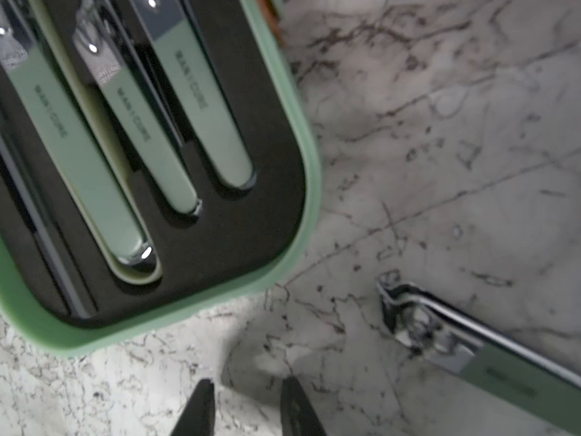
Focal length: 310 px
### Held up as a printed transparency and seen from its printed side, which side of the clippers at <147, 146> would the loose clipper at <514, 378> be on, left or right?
right

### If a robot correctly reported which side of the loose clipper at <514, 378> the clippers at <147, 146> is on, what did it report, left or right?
left

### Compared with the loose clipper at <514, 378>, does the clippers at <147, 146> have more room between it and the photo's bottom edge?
yes

